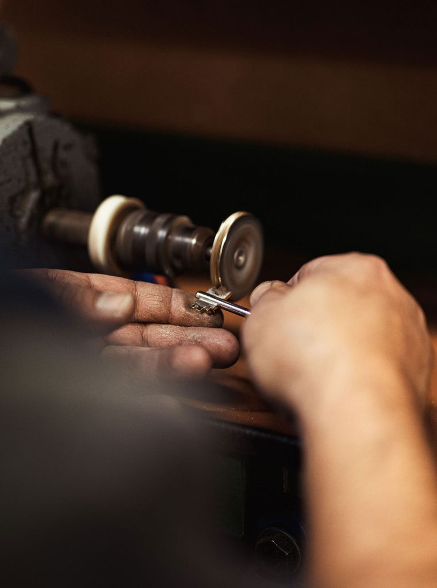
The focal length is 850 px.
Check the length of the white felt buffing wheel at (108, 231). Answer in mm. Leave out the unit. 40
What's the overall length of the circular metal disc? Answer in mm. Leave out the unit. 42
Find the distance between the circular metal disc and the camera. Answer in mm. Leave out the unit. 410
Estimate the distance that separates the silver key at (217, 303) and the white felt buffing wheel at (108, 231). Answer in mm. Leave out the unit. 87
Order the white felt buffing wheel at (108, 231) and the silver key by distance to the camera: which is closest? silver key
